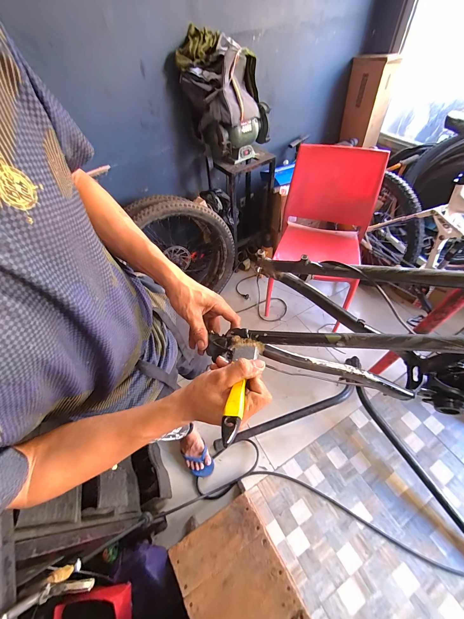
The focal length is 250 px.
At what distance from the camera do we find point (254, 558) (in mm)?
663

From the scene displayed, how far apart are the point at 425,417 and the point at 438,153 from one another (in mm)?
1338

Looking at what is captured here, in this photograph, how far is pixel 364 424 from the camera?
117.9 cm

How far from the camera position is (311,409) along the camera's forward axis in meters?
1.144

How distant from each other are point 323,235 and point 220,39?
0.943 m

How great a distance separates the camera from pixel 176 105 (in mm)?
1171

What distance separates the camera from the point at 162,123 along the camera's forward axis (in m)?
1.197

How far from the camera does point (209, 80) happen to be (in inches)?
41.13

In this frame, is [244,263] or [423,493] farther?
[244,263]

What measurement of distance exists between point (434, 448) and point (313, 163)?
140.5 centimetres

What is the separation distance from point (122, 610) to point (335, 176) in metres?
1.756

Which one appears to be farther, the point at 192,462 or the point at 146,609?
the point at 192,462

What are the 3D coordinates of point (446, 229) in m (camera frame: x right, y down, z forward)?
(0.889, -0.329, 1.049)

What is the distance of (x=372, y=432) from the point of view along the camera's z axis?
3.811 ft

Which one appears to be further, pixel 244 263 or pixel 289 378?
pixel 244 263

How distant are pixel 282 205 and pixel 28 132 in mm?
1459

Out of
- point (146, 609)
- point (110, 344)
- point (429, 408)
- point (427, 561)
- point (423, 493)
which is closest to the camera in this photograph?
point (110, 344)

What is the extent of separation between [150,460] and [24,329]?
1023 mm

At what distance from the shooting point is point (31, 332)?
0.223 metres

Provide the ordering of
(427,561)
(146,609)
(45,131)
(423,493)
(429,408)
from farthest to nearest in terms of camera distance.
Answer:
(429,408)
(423,493)
(427,561)
(146,609)
(45,131)

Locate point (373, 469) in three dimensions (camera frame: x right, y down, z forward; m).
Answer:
(0.600, 0.681, 1.078)

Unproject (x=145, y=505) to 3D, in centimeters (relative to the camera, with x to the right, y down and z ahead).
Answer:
(-30.7, 69.7, 90.2)

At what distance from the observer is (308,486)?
105.8 centimetres
